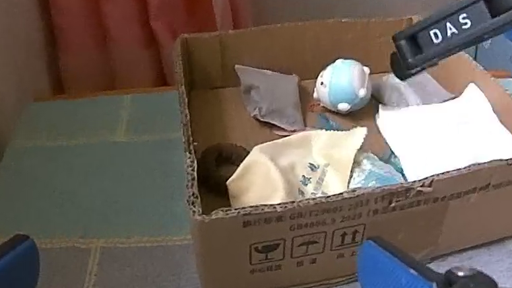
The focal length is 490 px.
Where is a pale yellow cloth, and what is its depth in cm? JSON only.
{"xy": [297, 172], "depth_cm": 34.9}
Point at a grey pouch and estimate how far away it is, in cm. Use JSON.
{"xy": [271, 96], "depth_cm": 42.8}
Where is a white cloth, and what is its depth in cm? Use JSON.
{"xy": [446, 133], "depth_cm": 37.1}
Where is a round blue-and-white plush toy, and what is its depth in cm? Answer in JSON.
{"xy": [344, 86], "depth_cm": 40.8}
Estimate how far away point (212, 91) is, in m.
0.489
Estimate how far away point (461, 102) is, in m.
0.377
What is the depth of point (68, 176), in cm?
41.1
